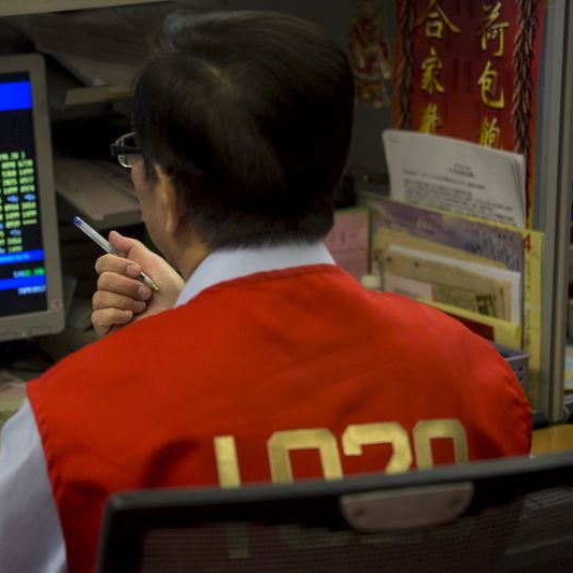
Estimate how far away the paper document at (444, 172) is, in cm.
252.5
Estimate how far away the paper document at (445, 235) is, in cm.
252.5
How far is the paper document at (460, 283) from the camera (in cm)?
252.8
